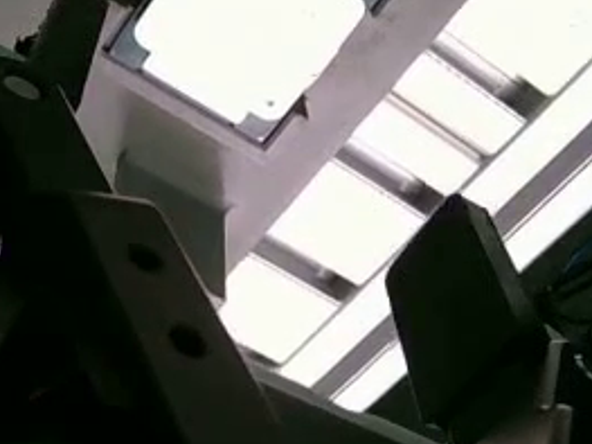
**How far away from the viewer does the cpu at <246, 10> sit?
1) 102.4 cm
2) 34.6 cm
3) 59.5 cm
4) 20.1 cm**
4)

**Distance between pixel <550, 145> and the cpu at <246, 10> please
1) 21.4 cm
2) 10.2 cm
3) 45.0 cm**
2)

**How far away does pixel <185, 129> sit from the point where this was shot?
1) 45.7 cm
2) 88.9 cm
3) 23.5 cm**
3)

**Depth estimate for pixel <543, 16>, please.
1) 23.3 cm
2) 41.4 cm
3) 13.1 cm**
1)

